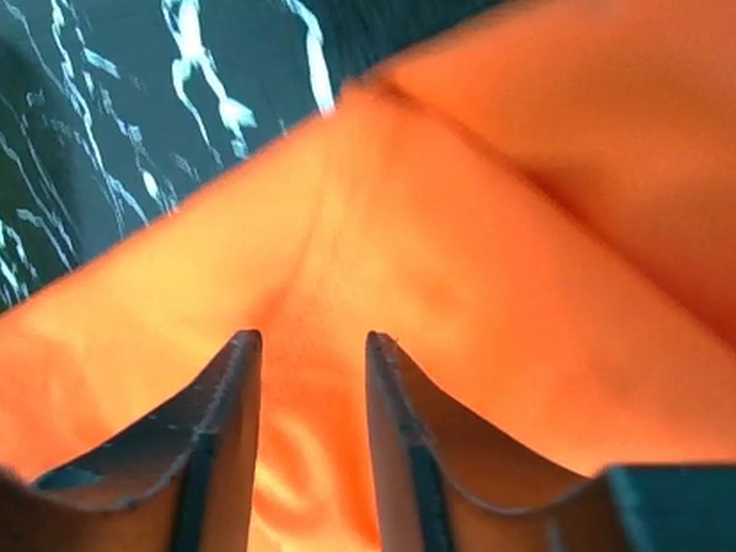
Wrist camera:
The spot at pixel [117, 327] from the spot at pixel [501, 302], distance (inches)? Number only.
7.5
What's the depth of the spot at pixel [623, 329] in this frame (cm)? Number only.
15.7
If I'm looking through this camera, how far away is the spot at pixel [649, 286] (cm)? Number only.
15.0
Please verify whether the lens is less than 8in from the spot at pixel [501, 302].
Yes.
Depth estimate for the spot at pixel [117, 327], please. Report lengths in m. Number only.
0.297
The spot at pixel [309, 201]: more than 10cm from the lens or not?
Yes.
